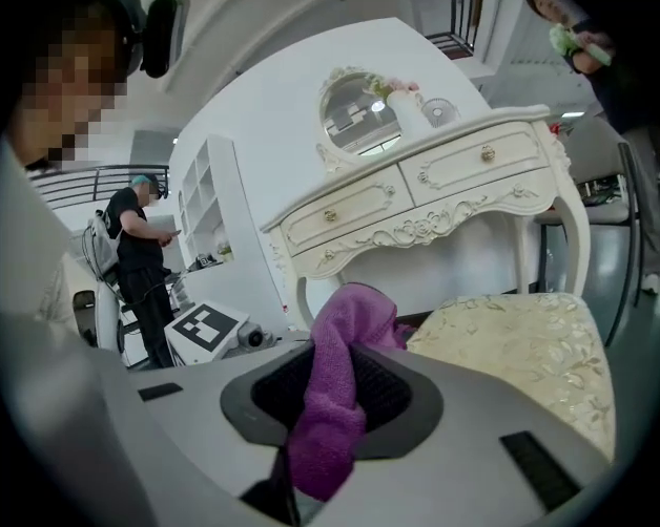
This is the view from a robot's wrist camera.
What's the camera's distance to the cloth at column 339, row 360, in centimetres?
around 9.4 centimetres

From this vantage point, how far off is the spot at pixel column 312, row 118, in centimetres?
around 75.6 centimetres

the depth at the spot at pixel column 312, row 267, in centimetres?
around 47.4 centimetres

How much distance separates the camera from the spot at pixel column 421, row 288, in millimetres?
around 748 millimetres

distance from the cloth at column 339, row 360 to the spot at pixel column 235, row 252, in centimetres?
around 113.3 centimetres

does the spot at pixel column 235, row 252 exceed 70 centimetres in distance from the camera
yes

